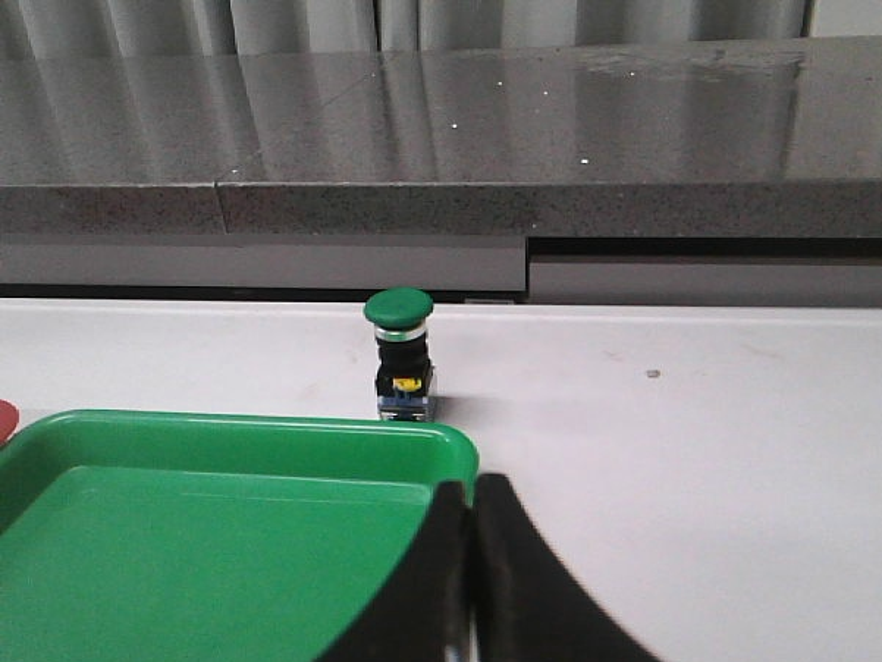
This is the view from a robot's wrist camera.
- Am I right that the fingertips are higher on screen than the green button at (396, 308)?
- No.
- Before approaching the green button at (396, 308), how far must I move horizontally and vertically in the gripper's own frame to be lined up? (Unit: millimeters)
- Left 42 mm and down 53 mm.
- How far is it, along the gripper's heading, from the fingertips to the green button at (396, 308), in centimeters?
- 27.3 cm.
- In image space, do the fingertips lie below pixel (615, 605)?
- No.
